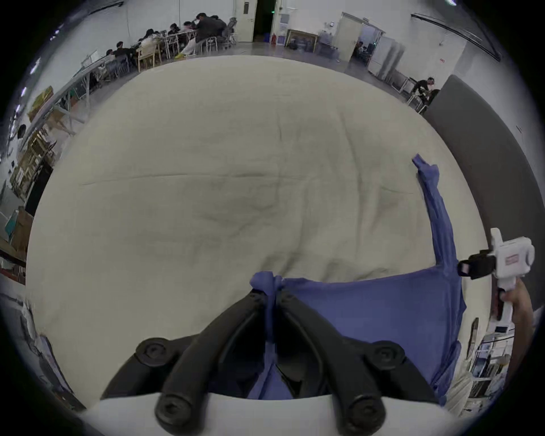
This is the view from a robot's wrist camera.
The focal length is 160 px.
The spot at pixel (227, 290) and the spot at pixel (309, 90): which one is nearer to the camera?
spot at pixel (227, 290)
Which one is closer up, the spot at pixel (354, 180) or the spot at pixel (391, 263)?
spot at pixel (391, 263)
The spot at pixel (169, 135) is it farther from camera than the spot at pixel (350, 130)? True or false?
false
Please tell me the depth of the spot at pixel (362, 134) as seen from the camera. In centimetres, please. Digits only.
30.3
